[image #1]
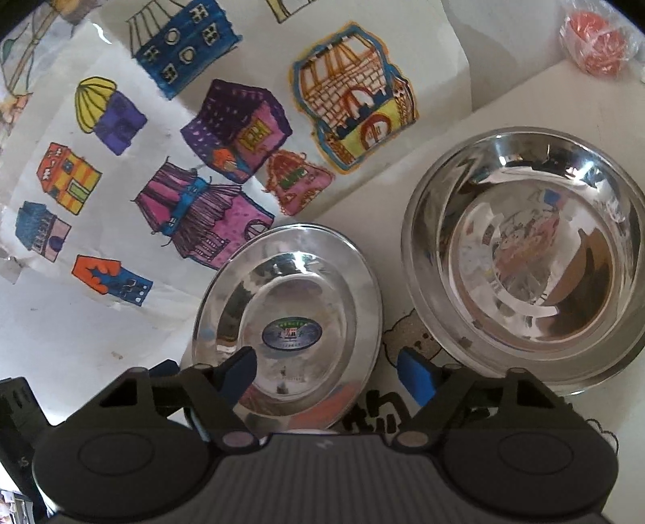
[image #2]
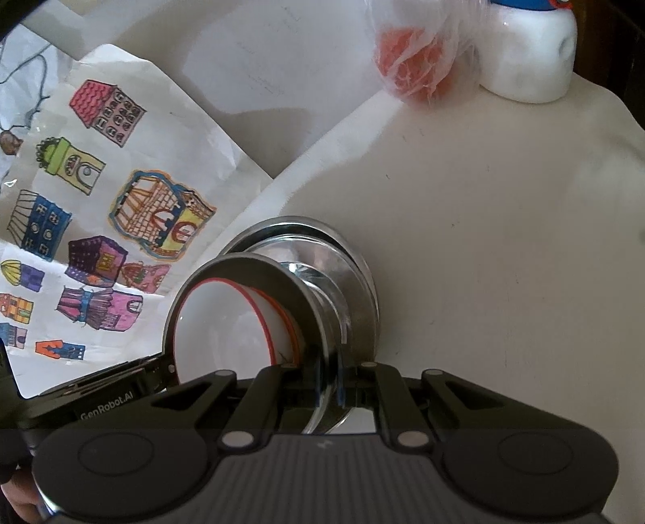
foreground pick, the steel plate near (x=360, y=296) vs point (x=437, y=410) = Point (x=437, y=410).
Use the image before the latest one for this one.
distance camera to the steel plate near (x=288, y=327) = 21.5 cm.
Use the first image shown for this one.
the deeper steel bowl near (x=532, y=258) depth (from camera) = 14.1 cm.
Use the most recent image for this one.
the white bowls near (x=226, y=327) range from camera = 14.8 cm.
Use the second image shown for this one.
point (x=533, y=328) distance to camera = 15.9 cm.
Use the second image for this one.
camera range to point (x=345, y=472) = 4.6 cm.
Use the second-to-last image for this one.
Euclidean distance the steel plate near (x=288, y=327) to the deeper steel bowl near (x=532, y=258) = 17.0 cm.
